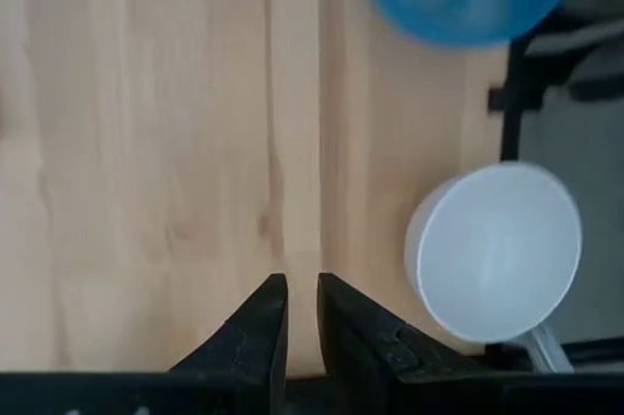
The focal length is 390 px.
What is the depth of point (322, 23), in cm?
33.8
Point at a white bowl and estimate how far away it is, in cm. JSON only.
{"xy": [495, 227], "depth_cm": 37.5}
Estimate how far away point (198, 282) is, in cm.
35.7
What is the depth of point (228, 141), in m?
0.34
